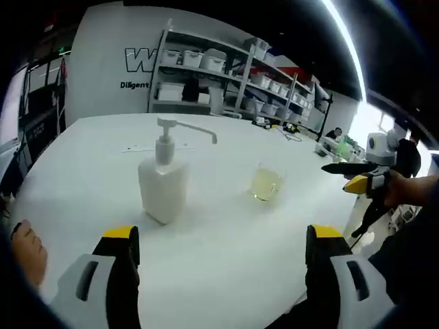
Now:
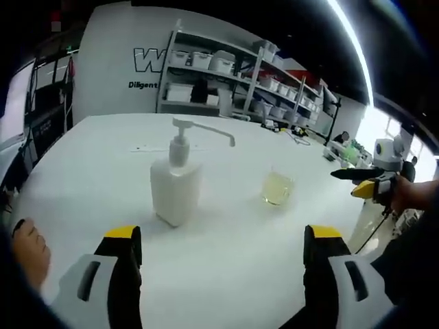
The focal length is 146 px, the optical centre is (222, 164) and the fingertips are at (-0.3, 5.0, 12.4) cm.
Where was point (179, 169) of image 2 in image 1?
[165, 167]
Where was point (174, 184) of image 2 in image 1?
[160, 182]
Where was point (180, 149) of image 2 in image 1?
[165, 148]
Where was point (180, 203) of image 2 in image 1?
[167, 201]
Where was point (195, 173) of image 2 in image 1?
[182, 171]
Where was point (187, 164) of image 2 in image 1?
[173, 162]
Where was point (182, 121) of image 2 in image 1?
[166, 121]
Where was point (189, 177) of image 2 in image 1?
[175, 175]
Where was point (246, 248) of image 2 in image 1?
[237, 245]
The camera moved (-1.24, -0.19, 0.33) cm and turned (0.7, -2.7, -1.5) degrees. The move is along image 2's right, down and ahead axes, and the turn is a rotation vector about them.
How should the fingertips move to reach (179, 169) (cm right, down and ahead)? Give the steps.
Same point in image 1: (165, 167)
Lens distortion: small
Corrected for the turn = (165, 167) rotated by (-0.7, 2.7, 1.5) degrees = (173, 167)
Parallax in x = 173 − 179 = -6 px, too small to triangulate
Depth by eye ≈ 20.8 cm
Right of the camera = (x − centre x) × depth / focal length = (179 − 222) × 20.8 / 146 = -6.1 cm
Down from the camera = (y − centre y) × depth / focal length = (169 − 164) × 20.8 / 146 = 0.7 cm
Offset = (right, down, depth) − fingertips = (-6.1, 0.7, 20.8) − (-0.3, 5.0, 12.4) = (-5.8, -4.3, 8.4) cm
Between the fingers? no
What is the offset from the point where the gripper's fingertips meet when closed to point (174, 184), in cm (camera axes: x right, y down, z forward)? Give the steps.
Same point in image 1: (160, 182)
Lens distortion: small
Corrected for the turn = (160, 182) rotated by (-0.7, 2.7, 1.5) degrees = (167, 182)
Parallax in x = 167 − 174 = -7 px, too small to triangulate
Depth by eye ≈ 20.0 cm
Right of the camera ≈ -6.9 cm
Down from the camera ≈ 2.9 cm
Offset = (right, down, depth) − fingertips = (-6.9, 2.9, 20.0) − (-0.3, 5.0, 12.4) = (-6.6, -2.1, 7.6) cm
Between the fingers? no
